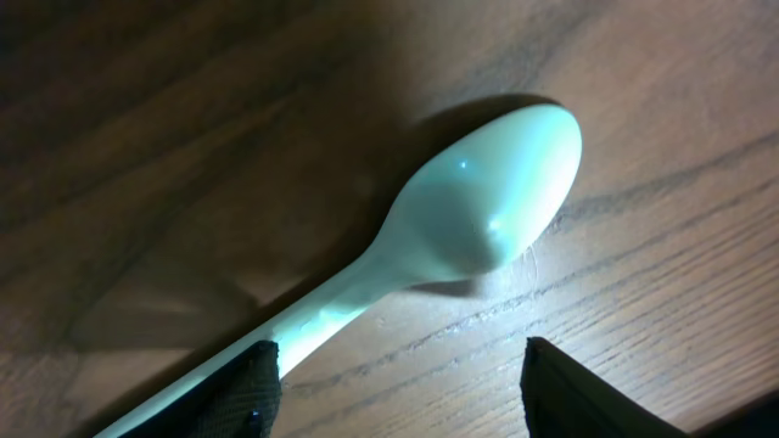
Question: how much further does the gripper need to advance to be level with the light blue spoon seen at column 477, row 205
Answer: 0.9 centimetres

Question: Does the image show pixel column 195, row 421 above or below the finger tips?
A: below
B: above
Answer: A

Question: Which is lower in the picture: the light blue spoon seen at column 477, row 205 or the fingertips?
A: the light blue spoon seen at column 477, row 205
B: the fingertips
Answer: B

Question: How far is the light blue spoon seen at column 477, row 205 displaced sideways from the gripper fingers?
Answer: right: 2.0 centimetres

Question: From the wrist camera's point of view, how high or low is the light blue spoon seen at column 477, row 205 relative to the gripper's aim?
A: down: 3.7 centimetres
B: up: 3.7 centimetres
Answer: B

